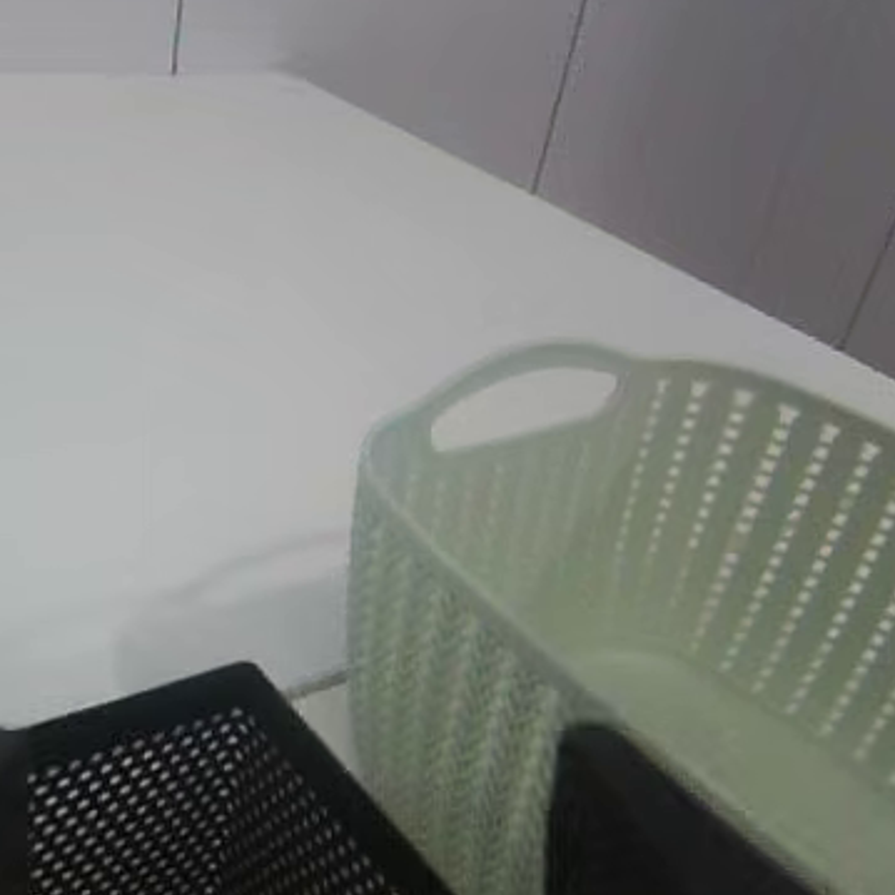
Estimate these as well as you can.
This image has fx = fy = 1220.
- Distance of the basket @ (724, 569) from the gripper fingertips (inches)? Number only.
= 10.3
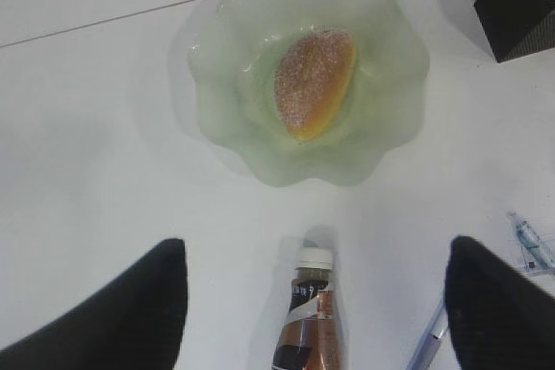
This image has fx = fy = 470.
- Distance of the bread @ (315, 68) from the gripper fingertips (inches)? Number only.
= 12.2
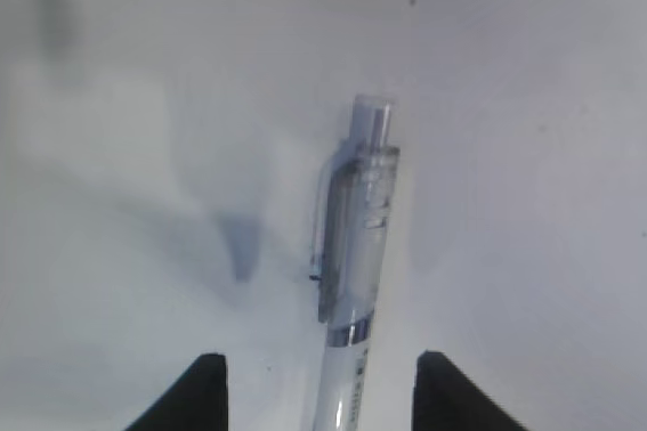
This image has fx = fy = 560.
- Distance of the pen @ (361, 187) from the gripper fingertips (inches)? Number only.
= 1.9
